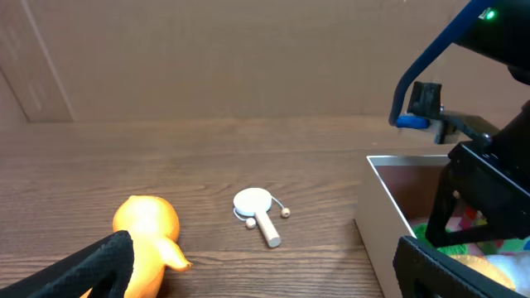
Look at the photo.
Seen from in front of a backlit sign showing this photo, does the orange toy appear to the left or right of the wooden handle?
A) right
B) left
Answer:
B) left
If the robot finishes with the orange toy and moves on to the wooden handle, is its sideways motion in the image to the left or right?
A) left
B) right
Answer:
B) right
